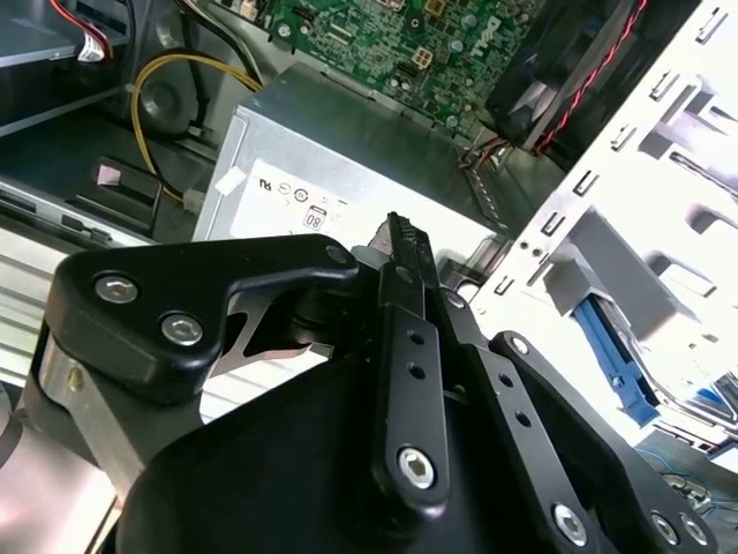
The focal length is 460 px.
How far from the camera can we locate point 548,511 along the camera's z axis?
0.211 feet

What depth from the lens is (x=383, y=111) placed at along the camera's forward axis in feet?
1.074

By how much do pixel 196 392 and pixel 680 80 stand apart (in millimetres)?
195

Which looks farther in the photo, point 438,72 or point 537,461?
point 438,72

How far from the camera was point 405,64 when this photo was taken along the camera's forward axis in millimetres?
307

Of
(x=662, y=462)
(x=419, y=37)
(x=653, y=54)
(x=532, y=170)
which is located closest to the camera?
(x=653, y=54)

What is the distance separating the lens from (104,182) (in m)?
0.218

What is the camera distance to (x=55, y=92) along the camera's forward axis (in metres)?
0.260

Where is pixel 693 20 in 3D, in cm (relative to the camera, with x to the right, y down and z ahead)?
(11.4, -8.9, 15.8)

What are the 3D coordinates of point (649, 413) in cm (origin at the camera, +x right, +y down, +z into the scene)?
(17.3, 8.6, 27.7)

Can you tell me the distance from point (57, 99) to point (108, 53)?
0.138 feet

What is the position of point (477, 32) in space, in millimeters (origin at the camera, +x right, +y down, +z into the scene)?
(73, -159, 298)

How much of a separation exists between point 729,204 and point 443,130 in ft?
0.796

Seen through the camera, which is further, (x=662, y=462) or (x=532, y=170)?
(x=662, y=462)

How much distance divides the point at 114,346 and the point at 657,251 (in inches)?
16.94

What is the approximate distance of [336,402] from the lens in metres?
0.078

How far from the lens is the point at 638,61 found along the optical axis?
0.563ft

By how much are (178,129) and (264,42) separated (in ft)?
0.312

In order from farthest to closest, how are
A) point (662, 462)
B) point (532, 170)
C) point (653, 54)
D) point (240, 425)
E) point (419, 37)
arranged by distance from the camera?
point (662, 462), point (419, 37), point (532, 170), point (653, 54), point (240, 425)

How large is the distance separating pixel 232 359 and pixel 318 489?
0.044 meters

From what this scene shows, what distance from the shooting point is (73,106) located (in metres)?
0.282

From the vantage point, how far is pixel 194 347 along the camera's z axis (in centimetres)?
7.1

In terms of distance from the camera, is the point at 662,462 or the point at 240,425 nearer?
the point at 240,425
